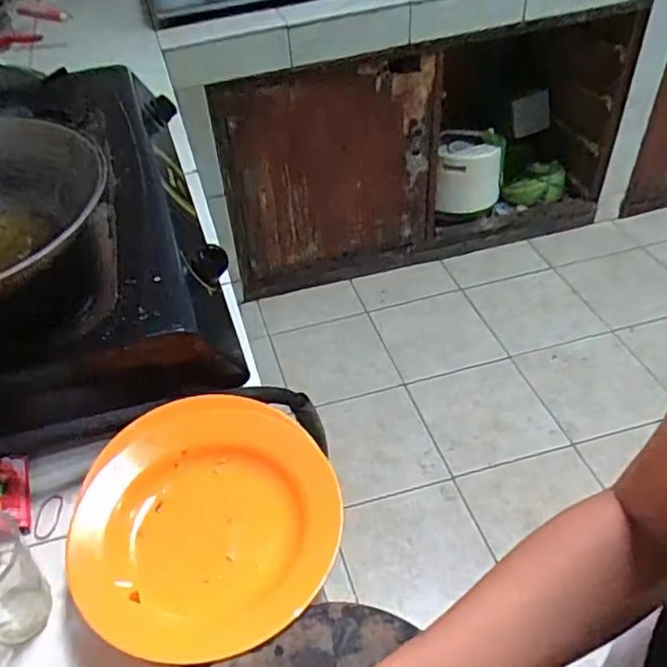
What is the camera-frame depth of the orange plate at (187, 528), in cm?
52.3
